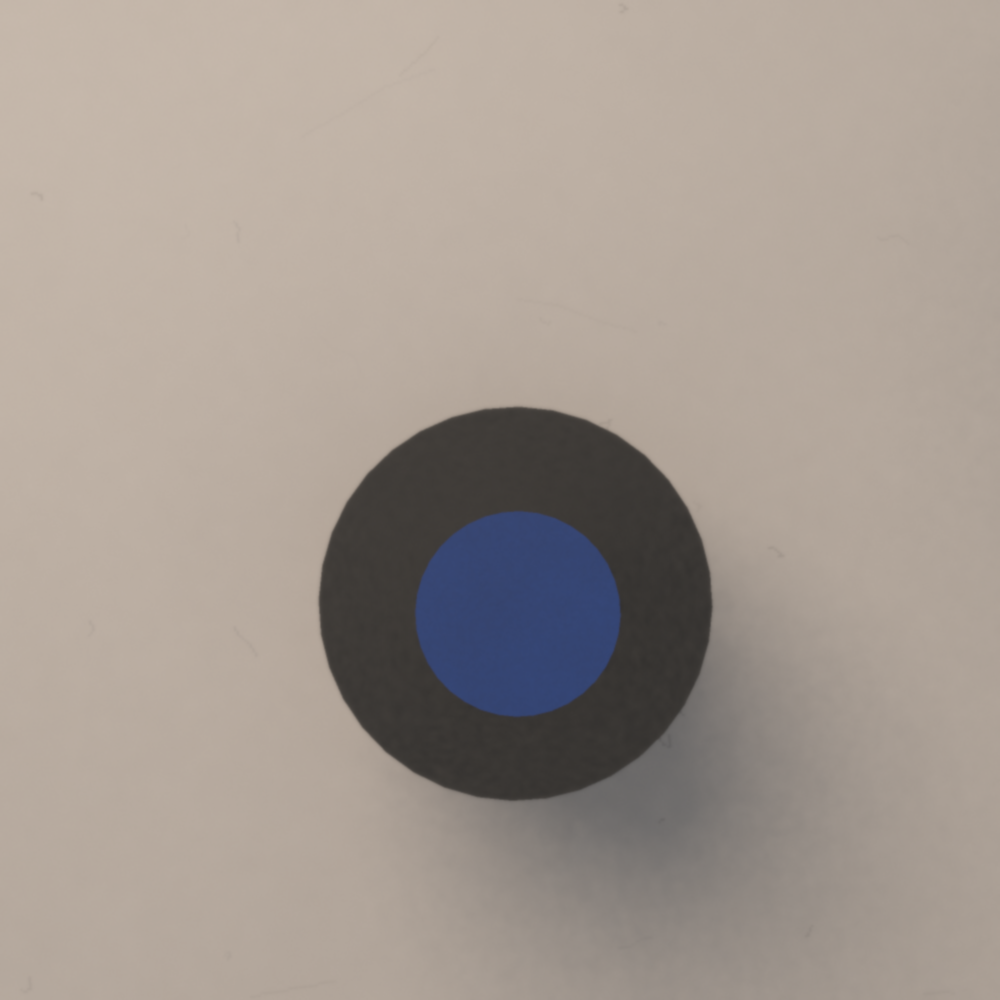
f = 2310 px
Report the depth value at the bottle near (515, 603). In cm, please. Digits only.
33.8
Tell me how far it is between the spot at (642, 461) and the bottle near (515, 603). In cm, please. Digits only.
6.1
I'd like the distance from the camera to the spot at (640, 534). In cm, please. Digits only.
37.5
The spot at (377, 444) or the spot at (406, 703): which one is farther away from the camera?
spot at (377, 444)
Find the real distance, not the image one, between the spot at (345, 492) and the spot at (640, 534). In cm, please. Digits only.
15.5
depth from camera for the spot at (345, 492)
In cm, please. Digits only.
51.9
From the camera's point of view, is the spot at (640, 455) more than 52 cm away? Reply YES or NO.
NO
